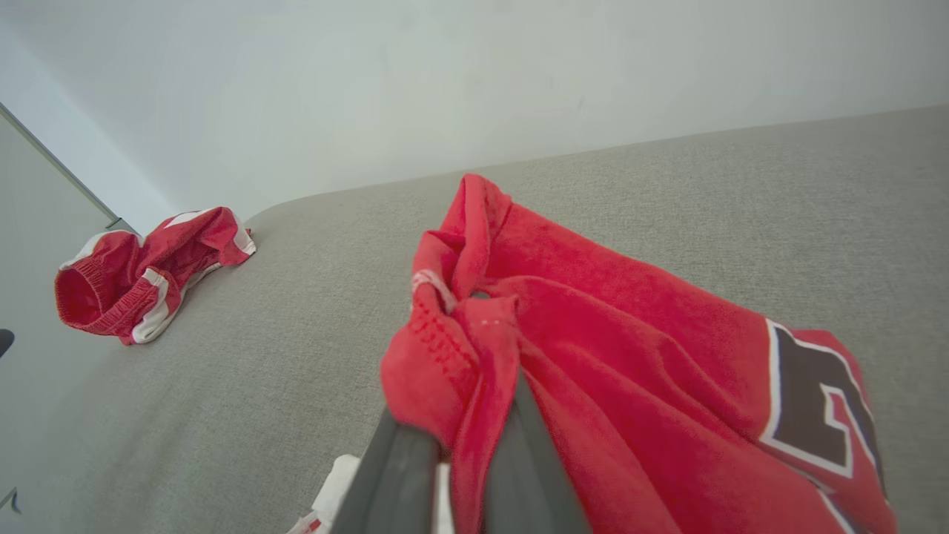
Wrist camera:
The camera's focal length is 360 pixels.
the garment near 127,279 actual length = 7.5 inches
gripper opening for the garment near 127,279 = 4.2 inches
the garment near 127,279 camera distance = 15.8 inches
